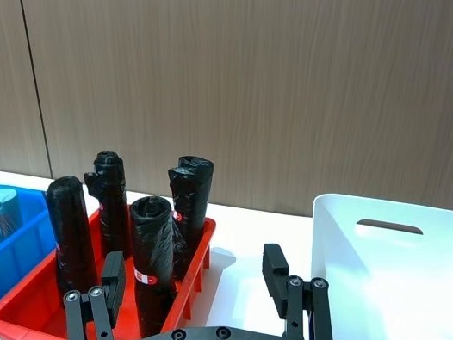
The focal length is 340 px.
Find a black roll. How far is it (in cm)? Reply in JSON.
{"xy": [150, 212], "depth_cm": 33.0}
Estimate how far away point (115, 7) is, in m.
0.583
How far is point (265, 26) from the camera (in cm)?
52.4
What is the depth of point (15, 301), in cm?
34.9
